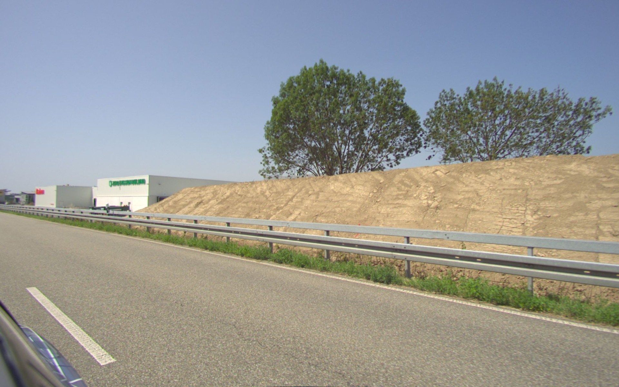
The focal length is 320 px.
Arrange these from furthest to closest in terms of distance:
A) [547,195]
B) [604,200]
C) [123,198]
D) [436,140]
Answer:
[123,198]
[436,140]
[547,195]
[604,200]

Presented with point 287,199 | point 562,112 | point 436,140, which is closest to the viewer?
point 287,199

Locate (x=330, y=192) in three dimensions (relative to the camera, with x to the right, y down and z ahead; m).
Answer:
(1.00, -0.02, 12.55)

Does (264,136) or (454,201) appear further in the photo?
(264,136)

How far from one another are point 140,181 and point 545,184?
230ft

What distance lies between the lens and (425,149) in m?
22.4

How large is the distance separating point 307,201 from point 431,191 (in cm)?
479

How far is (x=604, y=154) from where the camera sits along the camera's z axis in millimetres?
8230

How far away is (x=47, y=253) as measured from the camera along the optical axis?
29.3 ft

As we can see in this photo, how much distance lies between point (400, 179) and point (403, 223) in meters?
2.68

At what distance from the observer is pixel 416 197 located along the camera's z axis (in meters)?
9.83

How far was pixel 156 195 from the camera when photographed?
65.6m

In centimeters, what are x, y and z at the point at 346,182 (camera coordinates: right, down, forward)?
(165, -40, 1268)

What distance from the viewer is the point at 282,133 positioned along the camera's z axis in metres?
25.3

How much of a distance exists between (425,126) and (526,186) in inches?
585

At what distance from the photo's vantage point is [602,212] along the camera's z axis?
6.71m

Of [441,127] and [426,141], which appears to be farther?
[426,141]

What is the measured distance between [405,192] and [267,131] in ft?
53.8

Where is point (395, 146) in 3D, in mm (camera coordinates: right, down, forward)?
(6271, -3043, 22146)

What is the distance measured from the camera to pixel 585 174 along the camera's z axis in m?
7.81

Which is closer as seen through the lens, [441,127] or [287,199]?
[287,199]

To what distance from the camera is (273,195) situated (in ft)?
47.8

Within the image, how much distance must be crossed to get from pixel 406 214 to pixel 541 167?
12.3ft
